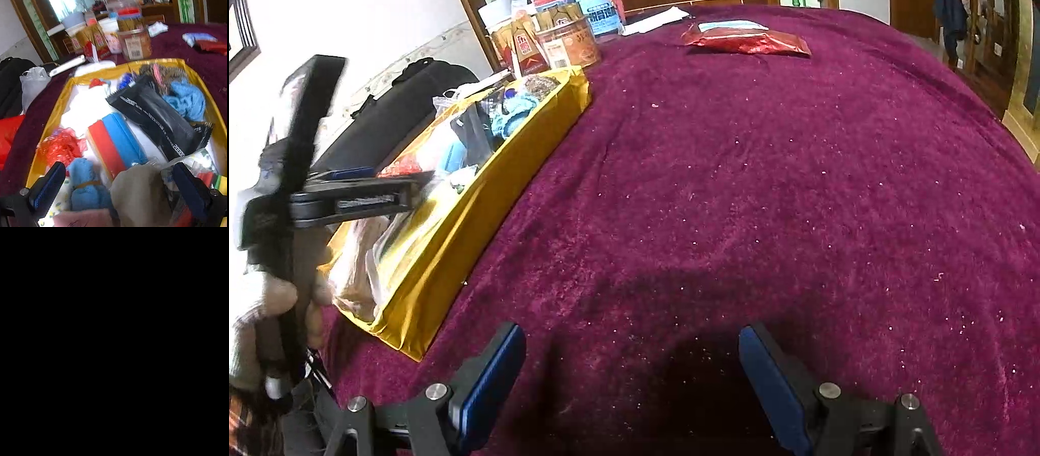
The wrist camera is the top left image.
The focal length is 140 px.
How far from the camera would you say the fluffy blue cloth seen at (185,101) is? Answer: 5.8 in.
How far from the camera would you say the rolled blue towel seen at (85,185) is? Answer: 4.9 in.
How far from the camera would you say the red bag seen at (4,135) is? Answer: 21.5 in.
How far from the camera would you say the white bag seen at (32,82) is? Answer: 29.2 in.
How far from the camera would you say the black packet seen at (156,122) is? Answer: 5.5 in.
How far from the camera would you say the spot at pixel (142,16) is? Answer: 10.0 in.
